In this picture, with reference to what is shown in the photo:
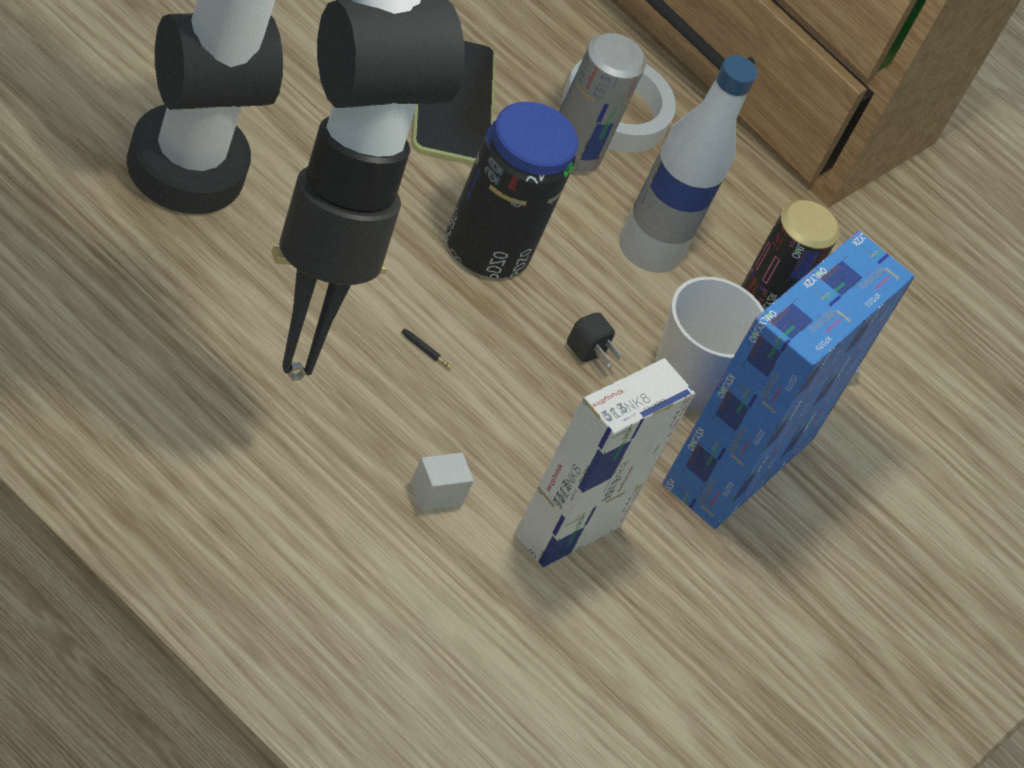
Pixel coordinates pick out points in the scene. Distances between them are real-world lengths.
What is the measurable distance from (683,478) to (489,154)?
1.023ft

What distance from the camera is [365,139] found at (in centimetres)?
204.5

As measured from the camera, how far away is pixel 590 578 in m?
2.260

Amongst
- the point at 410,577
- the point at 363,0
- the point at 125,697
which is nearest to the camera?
the point at 363,0

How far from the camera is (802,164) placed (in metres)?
2.586

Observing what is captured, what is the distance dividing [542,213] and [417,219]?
13.3 cm

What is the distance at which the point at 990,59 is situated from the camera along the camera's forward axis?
4.191 m

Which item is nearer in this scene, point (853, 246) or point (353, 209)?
point (353, 209)

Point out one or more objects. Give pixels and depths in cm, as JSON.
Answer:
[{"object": "plug", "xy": [425, 347], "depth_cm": 234.9}, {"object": "cup", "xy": [706, 332], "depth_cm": 241.4}]

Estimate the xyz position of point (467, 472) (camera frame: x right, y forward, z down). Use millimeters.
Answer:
(-35, 2244, 70)

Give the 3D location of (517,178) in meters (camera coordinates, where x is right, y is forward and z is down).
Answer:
(0.005, 2.325, -0.169)

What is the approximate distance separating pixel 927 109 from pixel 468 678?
76.7cm

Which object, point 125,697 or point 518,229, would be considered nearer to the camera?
point 518,229

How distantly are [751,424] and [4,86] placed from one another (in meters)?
0.703

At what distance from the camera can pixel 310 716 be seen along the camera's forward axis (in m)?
2.104

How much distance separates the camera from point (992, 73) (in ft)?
13.690

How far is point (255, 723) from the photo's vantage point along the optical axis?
208.7cm

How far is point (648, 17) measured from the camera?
8.684 feet
